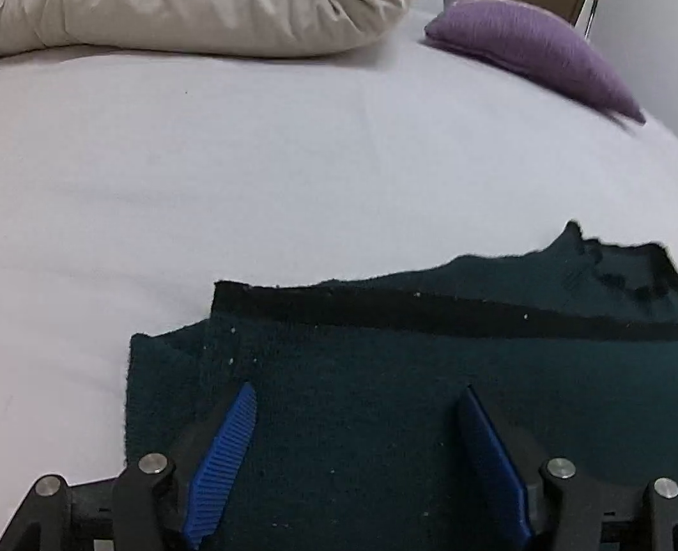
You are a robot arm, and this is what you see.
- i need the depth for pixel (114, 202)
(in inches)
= 7.1
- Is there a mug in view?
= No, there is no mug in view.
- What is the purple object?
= It is a pillow.
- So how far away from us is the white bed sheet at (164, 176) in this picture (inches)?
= 7.9
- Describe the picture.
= A gripper with blue finger pads is over a dark green garment on a white sheet, with a beige cushion-like item and a purple pillow behind.
